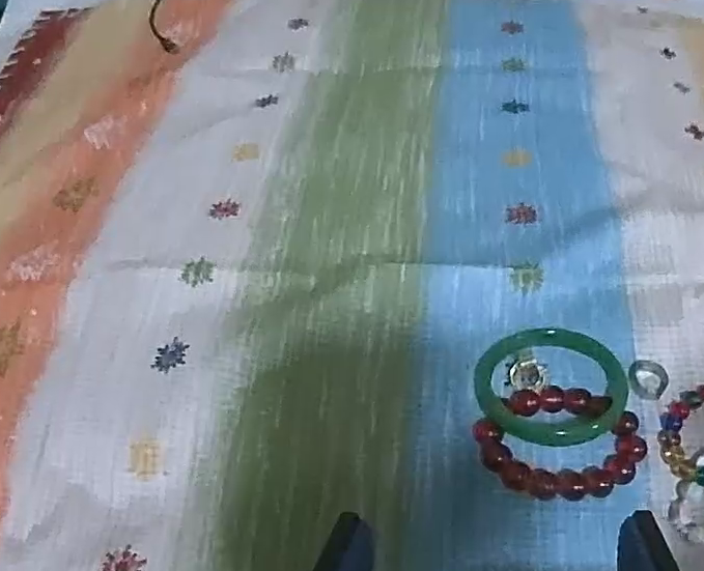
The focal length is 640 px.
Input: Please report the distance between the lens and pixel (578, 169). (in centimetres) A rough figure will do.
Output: 40 centimetres
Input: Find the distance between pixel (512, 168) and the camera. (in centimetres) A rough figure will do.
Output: 41 centimetres
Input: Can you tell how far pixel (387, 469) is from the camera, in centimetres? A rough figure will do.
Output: 28 centimetres
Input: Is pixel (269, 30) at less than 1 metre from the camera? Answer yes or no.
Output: Yes
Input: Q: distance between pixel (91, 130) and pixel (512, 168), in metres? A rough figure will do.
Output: 0.34 metres
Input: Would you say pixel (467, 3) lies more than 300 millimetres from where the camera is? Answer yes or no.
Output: Yes
